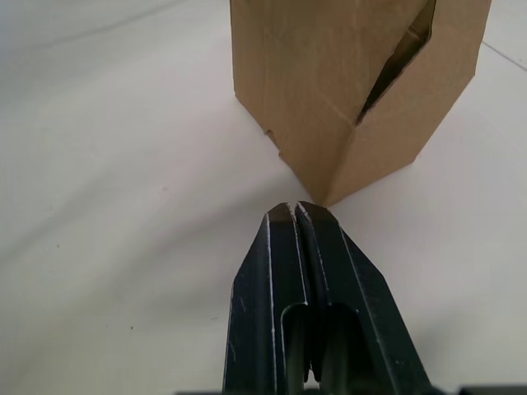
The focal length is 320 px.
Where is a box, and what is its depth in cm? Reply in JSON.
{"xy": [350, 82], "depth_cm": 11.6}
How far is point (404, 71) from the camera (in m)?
0.11
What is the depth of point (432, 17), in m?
0.10
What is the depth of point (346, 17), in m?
0.10
